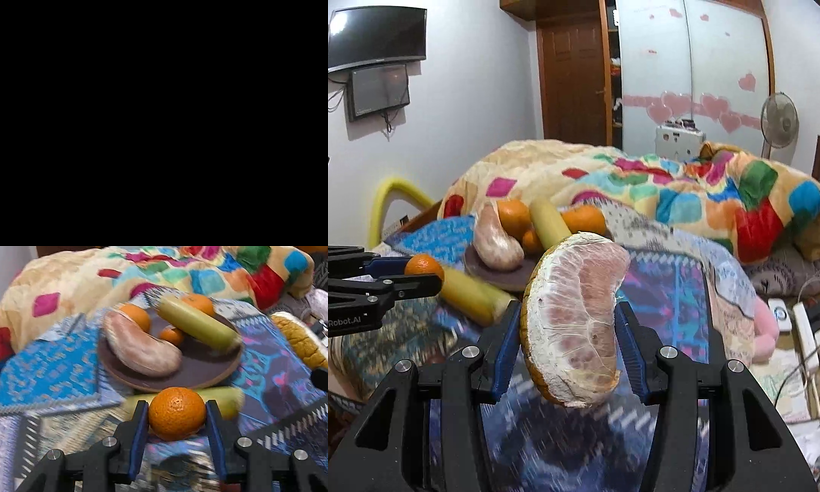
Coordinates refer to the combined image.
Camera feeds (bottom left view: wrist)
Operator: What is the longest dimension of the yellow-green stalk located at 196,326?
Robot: 0.110 metres
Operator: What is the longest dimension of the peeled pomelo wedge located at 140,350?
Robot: 0.100 metres
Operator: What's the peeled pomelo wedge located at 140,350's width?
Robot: 0.044 metres
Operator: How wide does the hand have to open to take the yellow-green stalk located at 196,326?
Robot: 0.033 metres
